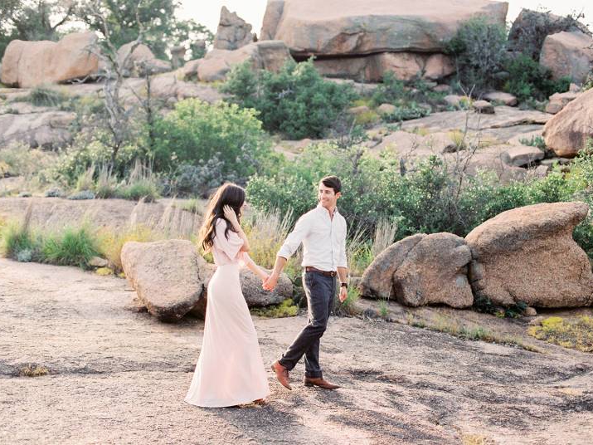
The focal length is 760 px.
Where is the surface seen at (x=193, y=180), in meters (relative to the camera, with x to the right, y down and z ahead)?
(-2.20, -0.90, 16.39)

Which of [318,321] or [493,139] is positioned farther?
[493,139]

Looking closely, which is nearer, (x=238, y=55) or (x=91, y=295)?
(x=91, y=295)

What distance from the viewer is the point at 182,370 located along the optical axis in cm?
628

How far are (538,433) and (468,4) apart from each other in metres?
28.4

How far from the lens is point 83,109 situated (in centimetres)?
2411

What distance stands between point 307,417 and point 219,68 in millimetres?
24489

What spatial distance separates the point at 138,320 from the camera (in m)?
8.18

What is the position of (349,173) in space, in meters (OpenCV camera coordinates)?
(0.95, -0.87, 13.66)

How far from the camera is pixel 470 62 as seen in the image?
28.5m

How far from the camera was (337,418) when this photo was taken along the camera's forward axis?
5242mm

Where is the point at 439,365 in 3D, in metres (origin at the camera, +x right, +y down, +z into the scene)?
(1.38, 1.37, 7.30)

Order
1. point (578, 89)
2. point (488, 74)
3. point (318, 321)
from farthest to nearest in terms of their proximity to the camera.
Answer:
point (488, 74) → point (578, 89) → point (318, 321)

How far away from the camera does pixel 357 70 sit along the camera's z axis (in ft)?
97.3

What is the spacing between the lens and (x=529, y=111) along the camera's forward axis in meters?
24.1

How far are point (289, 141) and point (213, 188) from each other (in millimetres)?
8547

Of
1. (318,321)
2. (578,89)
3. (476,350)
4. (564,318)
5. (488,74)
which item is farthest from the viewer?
(488,74)

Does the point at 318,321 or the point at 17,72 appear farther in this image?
the point at 17,72

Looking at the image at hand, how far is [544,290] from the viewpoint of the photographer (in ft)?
33.1

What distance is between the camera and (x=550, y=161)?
17.4 metres

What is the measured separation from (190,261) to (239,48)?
23767mm

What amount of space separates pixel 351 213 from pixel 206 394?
7.47 metres

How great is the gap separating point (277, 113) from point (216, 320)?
2049 centimetres
